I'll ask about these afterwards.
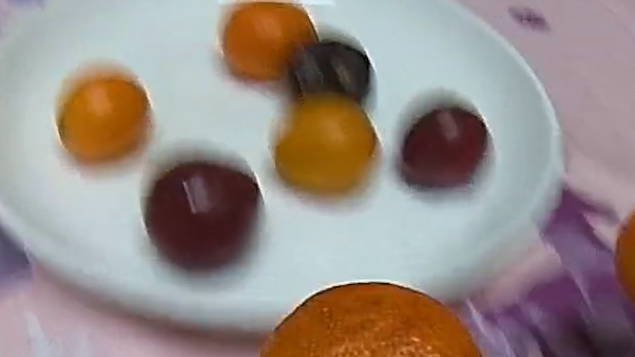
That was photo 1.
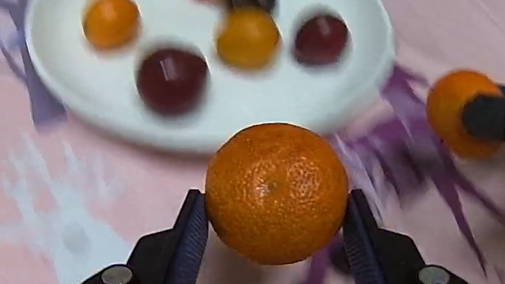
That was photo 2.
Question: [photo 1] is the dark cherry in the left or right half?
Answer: Left

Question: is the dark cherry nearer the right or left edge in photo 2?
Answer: Left

